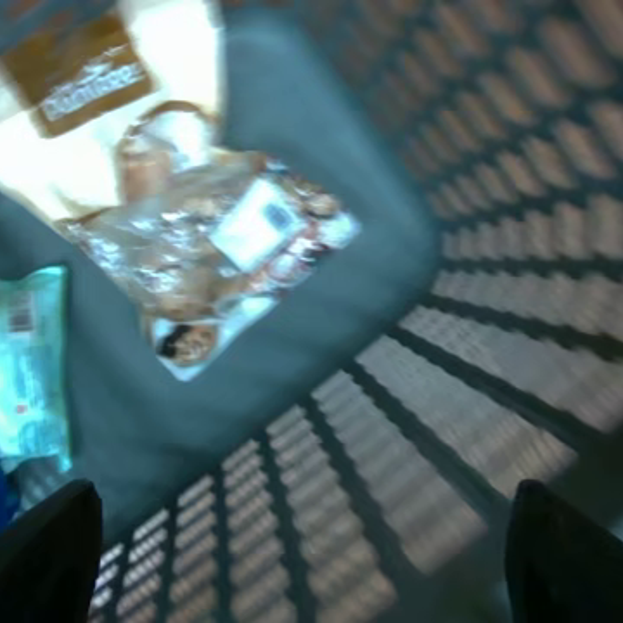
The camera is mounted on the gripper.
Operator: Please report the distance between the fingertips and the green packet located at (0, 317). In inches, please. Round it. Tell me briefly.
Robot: 12 in from the fingertips.
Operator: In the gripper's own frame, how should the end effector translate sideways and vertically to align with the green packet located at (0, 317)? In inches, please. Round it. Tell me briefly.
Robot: Move the gripper 7 in left and 3 in down.
